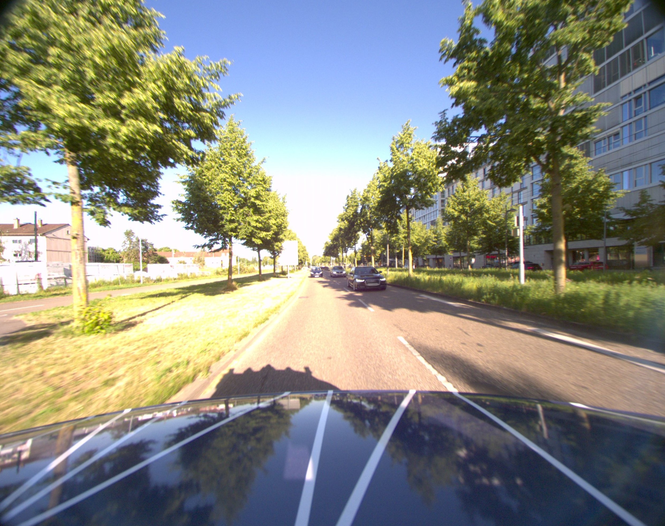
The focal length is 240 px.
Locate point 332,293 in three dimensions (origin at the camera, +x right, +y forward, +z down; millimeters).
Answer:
(6, 14634, 1838)

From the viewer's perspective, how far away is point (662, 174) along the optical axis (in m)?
20.6

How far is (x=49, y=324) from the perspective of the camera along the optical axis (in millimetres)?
7522

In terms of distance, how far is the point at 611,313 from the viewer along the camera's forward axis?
15.1 feet

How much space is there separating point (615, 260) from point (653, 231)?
19.7 meters

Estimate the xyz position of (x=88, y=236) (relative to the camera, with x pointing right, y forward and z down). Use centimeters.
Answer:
(-6086, 6007, -643)

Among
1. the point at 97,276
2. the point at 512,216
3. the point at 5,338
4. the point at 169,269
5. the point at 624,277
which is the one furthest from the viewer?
the point at 512,216

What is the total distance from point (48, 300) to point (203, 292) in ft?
25.2

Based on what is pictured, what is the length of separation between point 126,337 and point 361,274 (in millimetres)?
12404

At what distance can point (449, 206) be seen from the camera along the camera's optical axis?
27424 mm

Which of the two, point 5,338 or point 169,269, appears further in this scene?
point 169,269

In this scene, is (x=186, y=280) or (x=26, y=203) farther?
(x=186, y=280)

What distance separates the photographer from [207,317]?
8.29 metres

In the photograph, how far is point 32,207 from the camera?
569 cm

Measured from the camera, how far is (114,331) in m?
5.86

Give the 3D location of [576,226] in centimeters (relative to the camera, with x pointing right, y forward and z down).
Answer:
(2573, 2587, -384)

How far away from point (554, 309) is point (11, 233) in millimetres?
82821

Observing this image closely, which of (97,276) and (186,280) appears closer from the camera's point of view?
(97,276)

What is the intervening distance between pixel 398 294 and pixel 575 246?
45285mm

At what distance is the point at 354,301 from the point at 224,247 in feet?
35.8

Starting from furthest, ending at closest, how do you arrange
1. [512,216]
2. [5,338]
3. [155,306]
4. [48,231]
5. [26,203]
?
[48,231] > [512,216] > [155,306] > [5,338] > [26,203]

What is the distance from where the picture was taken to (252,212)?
16.5 meters

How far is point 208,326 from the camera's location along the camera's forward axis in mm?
6737
